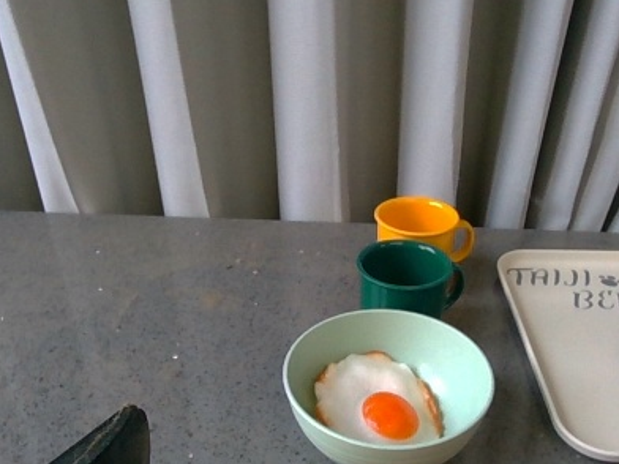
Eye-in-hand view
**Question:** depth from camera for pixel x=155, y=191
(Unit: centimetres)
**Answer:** Approximately 74.5 centimetres

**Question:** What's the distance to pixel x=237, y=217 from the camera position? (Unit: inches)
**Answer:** Approximately 29.2 inches

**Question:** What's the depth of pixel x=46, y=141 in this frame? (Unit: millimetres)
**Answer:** Approximately 668 millimetres

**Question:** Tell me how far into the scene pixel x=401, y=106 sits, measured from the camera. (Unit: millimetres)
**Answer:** Approximately 648 millimetres

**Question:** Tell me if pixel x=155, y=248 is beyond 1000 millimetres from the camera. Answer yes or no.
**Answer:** No

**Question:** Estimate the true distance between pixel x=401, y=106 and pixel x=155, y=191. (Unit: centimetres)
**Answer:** Approximately 29.9 centimetres

